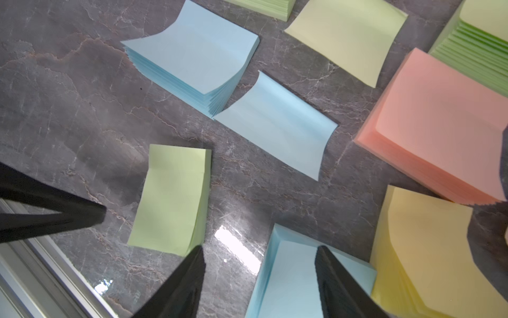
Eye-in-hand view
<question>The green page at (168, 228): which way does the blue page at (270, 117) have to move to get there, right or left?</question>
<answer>left</answer>
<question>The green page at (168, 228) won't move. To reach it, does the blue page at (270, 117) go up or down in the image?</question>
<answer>down</answer>
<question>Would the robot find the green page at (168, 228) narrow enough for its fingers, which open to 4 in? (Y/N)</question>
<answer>Y</answer>
